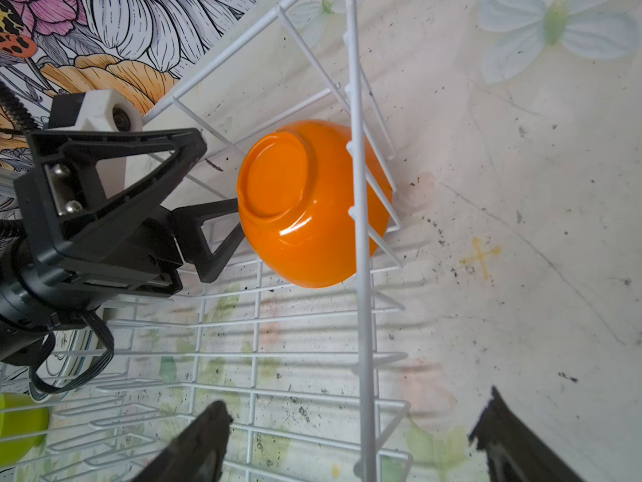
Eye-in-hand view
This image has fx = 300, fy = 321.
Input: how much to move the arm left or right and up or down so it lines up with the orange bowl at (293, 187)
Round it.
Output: left 3 cm / up 4 cm
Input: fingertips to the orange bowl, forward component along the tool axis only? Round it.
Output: 11 cm
